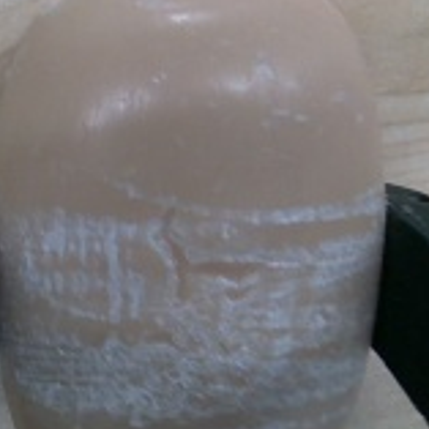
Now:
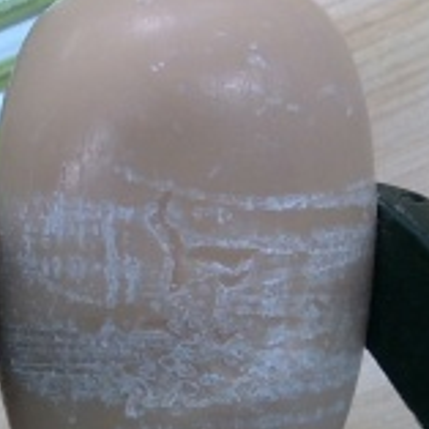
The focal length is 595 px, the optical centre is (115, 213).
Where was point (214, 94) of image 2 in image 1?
moved
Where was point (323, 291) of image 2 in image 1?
moved
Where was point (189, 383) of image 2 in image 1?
moved
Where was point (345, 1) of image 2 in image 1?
out of view
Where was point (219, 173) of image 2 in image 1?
moved
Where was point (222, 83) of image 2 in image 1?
moved
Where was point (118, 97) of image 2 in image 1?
moved
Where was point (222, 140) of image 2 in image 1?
moved
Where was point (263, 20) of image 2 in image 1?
moved
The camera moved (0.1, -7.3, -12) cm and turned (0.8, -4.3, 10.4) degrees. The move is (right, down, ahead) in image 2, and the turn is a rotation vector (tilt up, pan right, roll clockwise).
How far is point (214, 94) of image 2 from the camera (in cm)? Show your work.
Match in image 1: it moved, so can't triangulate
Estimated depth ~ 6.8 cm
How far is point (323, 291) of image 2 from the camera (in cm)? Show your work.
Match in image 1: it moved, so can't triangulate
Estimated depth ~ 7.3 cm
